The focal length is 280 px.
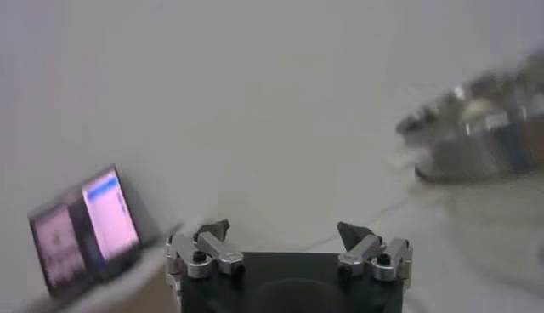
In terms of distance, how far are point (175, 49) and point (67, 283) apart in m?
0.738

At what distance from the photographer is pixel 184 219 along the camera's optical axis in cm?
80.0

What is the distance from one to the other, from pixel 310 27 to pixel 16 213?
108.0cm

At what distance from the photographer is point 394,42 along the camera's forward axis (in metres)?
0.646

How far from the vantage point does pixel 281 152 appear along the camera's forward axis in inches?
28.60

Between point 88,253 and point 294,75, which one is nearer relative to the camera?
point 294,75

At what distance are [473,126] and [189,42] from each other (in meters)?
0.677

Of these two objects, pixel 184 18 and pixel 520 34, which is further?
pixel 184 18

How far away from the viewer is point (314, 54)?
68.3 centimetres

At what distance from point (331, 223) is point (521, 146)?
50.5cm

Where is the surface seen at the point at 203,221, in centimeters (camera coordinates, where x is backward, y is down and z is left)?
(-76.6, 17.5, 19.1)

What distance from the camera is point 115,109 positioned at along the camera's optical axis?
0.797m

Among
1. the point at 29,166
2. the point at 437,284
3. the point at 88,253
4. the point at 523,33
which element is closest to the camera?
the point at 437,284

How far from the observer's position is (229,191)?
2.508 ft

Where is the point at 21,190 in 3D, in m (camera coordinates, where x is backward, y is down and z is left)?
(-0.893, 0.104, 0.812)

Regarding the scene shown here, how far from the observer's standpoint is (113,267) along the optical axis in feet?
1.837

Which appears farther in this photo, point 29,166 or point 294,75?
point 29,166

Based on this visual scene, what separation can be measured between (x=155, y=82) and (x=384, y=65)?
0.595 m

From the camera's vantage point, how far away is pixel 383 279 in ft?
0.474

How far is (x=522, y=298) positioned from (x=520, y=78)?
323 mm

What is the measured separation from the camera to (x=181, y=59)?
744 mm

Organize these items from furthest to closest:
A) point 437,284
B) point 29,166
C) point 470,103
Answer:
point 29,166, point 470,103, point 437,284

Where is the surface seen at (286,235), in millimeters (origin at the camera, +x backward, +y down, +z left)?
(-750, 207, -36)
